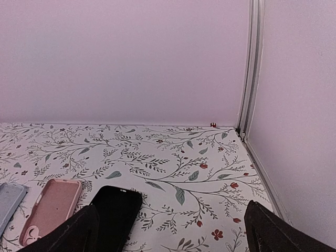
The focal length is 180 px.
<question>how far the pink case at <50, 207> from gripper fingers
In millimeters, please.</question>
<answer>253 mm.</answer>
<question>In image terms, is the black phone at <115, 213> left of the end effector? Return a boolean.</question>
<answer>True</answer>
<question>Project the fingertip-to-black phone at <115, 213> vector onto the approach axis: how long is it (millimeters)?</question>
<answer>96 mm.</answer>
